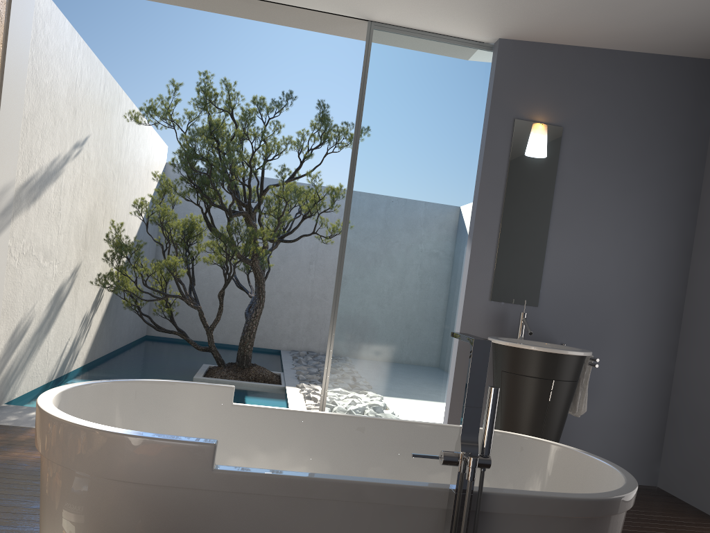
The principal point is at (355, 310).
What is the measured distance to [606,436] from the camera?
4485 mm

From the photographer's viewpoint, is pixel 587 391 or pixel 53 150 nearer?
pixel 587 391

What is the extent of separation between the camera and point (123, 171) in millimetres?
7161

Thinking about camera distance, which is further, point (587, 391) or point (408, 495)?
point (587, 391)

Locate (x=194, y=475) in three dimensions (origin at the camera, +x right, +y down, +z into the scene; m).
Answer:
(-0.44, 0.45, 1.69)

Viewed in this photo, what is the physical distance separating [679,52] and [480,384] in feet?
12.5

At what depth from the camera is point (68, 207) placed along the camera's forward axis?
17.8 ft

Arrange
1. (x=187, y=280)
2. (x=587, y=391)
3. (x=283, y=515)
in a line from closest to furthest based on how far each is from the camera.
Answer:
(x=283, y=515), (x=587, y=391), (x=187, y=280)

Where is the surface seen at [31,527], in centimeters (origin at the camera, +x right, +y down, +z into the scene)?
(-137, 92, 260)

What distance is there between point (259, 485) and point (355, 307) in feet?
8.66

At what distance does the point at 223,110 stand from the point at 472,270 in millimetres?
3428

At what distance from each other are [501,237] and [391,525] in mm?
2878

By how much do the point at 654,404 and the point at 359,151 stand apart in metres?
2.83

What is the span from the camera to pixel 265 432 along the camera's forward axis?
2.57m

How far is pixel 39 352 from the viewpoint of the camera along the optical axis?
514 centimetres

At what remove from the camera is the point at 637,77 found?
4.36 m

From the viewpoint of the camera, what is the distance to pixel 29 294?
4.78 m

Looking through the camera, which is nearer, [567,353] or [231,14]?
[567,353]

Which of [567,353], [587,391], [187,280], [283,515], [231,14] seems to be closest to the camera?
[283,515]

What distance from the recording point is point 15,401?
4.76 m

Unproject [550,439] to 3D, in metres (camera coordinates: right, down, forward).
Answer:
(1.21, 0.79, 3.78)

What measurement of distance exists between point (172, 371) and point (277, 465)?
485 cm

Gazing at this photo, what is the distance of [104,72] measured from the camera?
5974 millimetres
